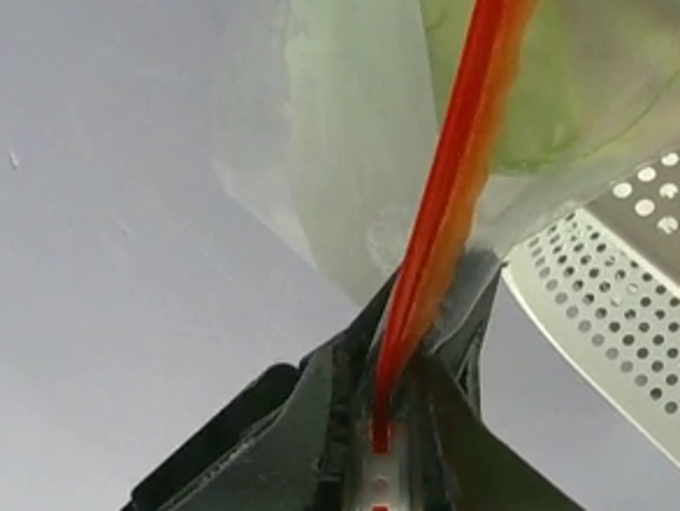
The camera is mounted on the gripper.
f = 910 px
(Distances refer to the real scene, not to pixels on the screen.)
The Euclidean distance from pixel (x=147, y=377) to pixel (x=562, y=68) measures 64 centimeters.
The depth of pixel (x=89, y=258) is 72 centimeters.
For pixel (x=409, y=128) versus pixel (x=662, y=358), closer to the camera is pixel (x=409, y=128).
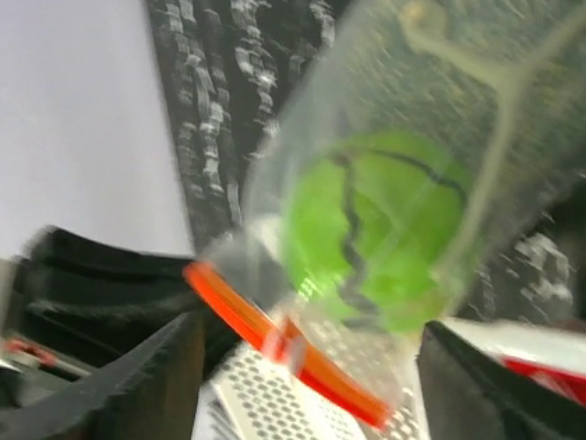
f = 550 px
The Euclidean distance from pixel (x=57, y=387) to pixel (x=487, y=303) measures 28 centimeters.
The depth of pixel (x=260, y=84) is 53 centimeters.
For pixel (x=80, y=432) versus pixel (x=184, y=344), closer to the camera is pixel (x=80, y=432).
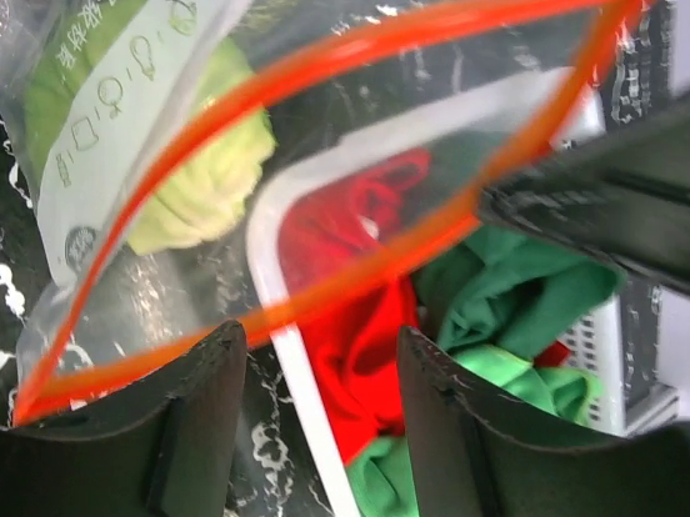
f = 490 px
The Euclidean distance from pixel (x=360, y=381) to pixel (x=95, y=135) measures 17 centimeters.
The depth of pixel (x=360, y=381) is 25 centimeters.
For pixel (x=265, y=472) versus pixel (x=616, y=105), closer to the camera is pixel (x=265, y=472).
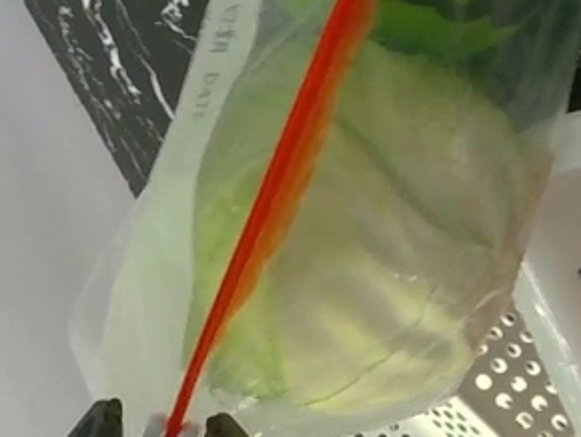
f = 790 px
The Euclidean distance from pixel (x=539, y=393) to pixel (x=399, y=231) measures 21 centimeters.
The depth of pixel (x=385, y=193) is 17 centimeters.
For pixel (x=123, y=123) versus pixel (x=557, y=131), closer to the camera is pixel (x=557, y=131).
